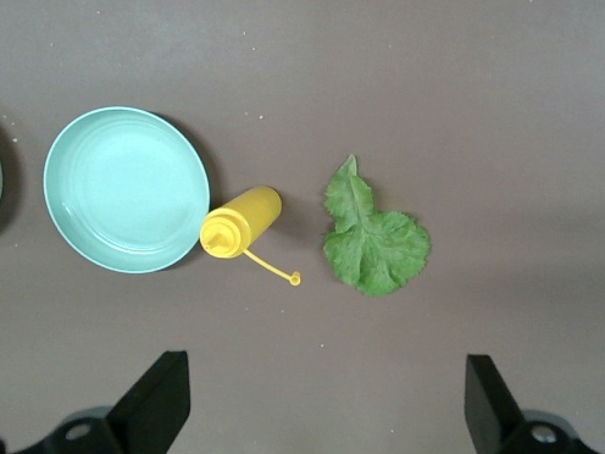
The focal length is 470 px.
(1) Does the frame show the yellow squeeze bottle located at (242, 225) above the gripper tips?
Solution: yes
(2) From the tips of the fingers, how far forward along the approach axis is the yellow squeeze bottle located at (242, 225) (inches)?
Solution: 10.5 in
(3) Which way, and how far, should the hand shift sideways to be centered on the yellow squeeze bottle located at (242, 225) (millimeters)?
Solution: left 96 mm
